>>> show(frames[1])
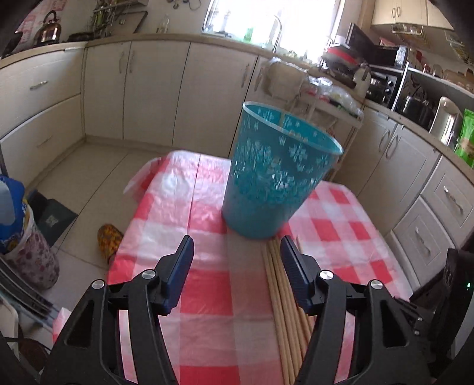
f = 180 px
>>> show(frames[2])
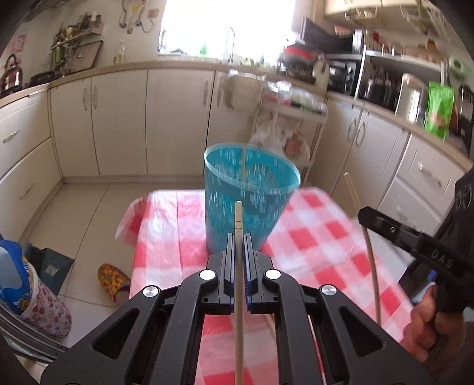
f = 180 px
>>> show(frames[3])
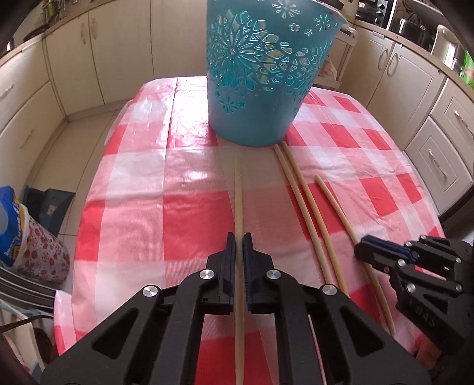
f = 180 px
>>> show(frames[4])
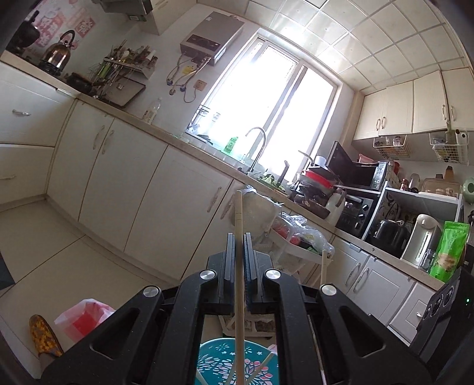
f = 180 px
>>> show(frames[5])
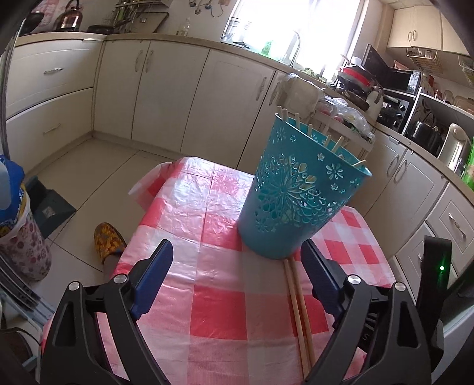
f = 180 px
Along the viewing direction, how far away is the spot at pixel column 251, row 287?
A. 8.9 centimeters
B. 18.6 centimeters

B. 18.6 centimeters

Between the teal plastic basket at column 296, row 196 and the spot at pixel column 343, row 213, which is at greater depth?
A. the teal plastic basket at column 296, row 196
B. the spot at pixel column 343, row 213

B. the spot at pixel column 343, row 213

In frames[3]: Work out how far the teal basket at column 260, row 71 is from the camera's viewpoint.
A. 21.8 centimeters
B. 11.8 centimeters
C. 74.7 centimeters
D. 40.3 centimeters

B. 11.8 centimeters

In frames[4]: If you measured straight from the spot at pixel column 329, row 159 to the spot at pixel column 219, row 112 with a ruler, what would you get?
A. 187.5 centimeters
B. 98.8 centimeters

B. 98.8 centimeters

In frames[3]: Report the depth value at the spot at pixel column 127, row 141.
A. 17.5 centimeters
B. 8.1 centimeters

A. 17.5 centimeters

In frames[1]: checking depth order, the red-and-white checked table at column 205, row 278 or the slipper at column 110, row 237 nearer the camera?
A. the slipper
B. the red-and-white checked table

B. the red-and-white checked table

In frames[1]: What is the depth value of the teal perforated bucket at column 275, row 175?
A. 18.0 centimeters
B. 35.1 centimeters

A. 18.0 centimeters

